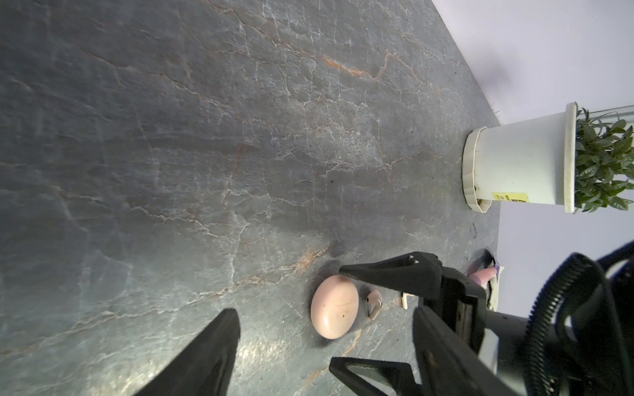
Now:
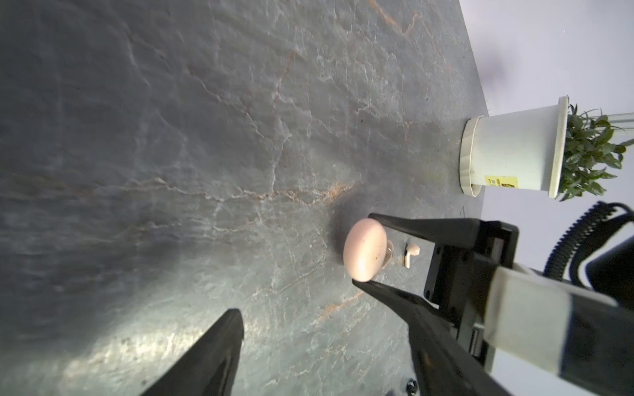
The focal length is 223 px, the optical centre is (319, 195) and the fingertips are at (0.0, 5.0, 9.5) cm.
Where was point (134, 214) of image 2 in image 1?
[83, 351]
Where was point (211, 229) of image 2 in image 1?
[167, 340]
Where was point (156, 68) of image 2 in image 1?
[93, 214]
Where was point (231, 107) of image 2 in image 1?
[178, 220]
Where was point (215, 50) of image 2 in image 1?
[155, 176]
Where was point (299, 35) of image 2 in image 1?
[247, 127]
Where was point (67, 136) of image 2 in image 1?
[10, 305]
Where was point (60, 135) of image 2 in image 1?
[3, 306]
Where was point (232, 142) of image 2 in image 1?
[182, 252]
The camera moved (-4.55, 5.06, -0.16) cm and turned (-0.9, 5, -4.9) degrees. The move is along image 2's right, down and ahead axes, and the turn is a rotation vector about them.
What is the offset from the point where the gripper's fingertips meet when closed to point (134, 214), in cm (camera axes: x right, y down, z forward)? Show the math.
In image 1: (83, 351)
Lens distortion: small
Corrected for the turn = (83, 351) rotated by (0.9, -5, 4.9) degrees = (26, 339)
Shift in y = 339 − 214 = 125 px
Pixels from centre = 339 − 195 = 144 px
Depth = (focal length × move down − pixels from centre × move ahead) / shift = (223 × 5.06 − 144 × (-0.16)) / 125 = (1128.38 − (-23.04)) / 125 = 1151.42 / 125 = 9.2 cm
Right of the camera = (x − centre x) × depth / focal length = (134 − 319) × 9.2 / 223 = -7.6 cm
Down from the camera = (y − centre y) × depth / focal length = (214 − 195) × 9.2 / 223 = 0.8 cm
From the fingertips = (right, down, depth) − fingertips = (-7.6, 0.8, 9.2) − (0.0, 5.0, 9.5) = (-7.6, -4.2, -0.3) cm
Between the fingers? no
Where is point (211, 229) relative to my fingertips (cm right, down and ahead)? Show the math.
In image 1: (167, 340)
Lens distortion: small
Corrected for the turn = (167, 340) rotated by (0.9, -5, 4.9) degrees = (126, 330)
Shift in y = 330 − 229 = 101 px
Pixels from centre = 330 − 195 = 135 px
Depth = (focal length × move down − pixels from centre × move ahead) / shift = (223 × 5.06 − 135 × (-0.16)) / 101 = (1128.38 − (-21.6)) / 101 = 1149.98 / 101 = 11.4 cm
Right of the camera = (x − centre x) × depth / focal length = (211 − 319) × 11.4 / 223 = -5.5 cm
Down from the camera = (y − centre y) × depth / focal length = (229 − 195) × 11.4 / 223 = 1.7 cm
From the fingertips = (right, down, depth) − fingertips = (-5.5, 1.7, 11.4) − (0.0, 5.0, 9.5) = (-5.5, -3.3, 1.9) cm
Between the fingers? no
